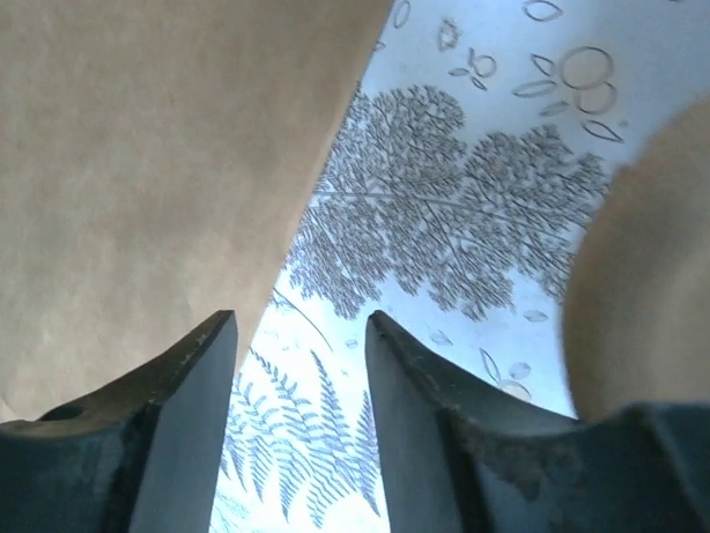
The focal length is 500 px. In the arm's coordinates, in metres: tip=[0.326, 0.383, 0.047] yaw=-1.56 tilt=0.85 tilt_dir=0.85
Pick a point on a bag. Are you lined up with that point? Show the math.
Bag: at (39, 152)
Going straight down, the gripper lands at: (374, 281)
Gap right in the image ≈ -0.081 m
Gap up in the image ≈ 0.048 m
Image right, in the arm's axes = (cos(yaw), sin(yaw)) = (cos(-1.56), sin(-1.56)) = (0.011, -1.000)
Image up, in the arm's axes = (-sin(yaw), cos(yaw)) = (1.000, 0.011)
Move = gap right × image right + gap up × image up = -0.081 × (0.011, -1.000) + 0.048 × (1.000, 0.011) = (0.047, 0.082) m
Goal = tip + move = (0.326, 0.383) + (0.047, 0.082) = (0.373, 0.465) m
Length of the move = √(0.047² + 0.082²) = 0.095 m
Lined up (within 0.02 m)? 0.095 ≥ 0.02, so no
